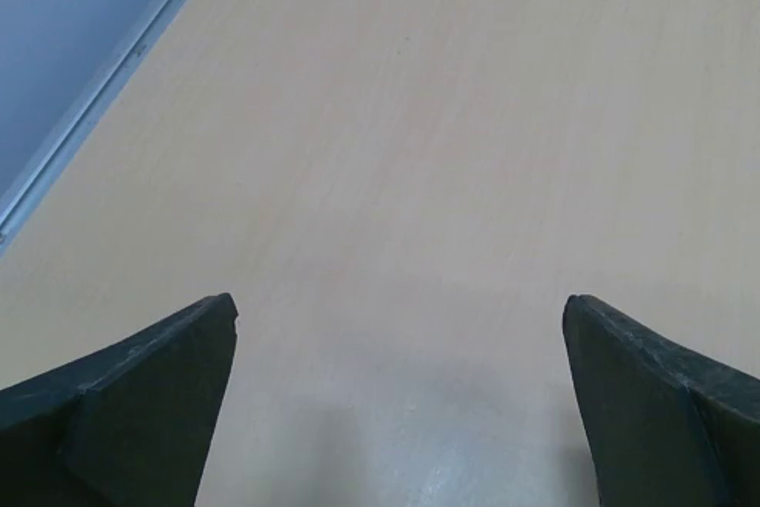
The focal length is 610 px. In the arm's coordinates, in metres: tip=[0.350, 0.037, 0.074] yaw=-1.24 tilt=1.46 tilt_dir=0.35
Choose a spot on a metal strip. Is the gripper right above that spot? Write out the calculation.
Metal strip: pixel (100, 93)
Spot straight below the gripper: (426, 385)
Gap right in the image ≈ -0.167 m
Gap up in the image ≈ 0.163 m
Image right, in the arm's axes = (cos(yaw), sin(yaw)) = (cos(-1.24), sin(-1.24)) = (0.325, -0.946)
Image up, in the arm's axes = (-sin(yaw), cos(yaw)) = (0.946, 0.325)
Move = gap right × image right + gap up × image up = -0.167 × (0.325, -0.946) + 0.163 × (0.946, 0.325) = (0.100, 0.211) m
New position = tip + move = (0.350, 0.037) + (0.100, 0.211) = (0.450, 0.248) m
Distance to move = √(0.100² + 0.211²) = 0.233 m
Lined up (within 0.02 m)? 0.233 ≥ 0.02, so no
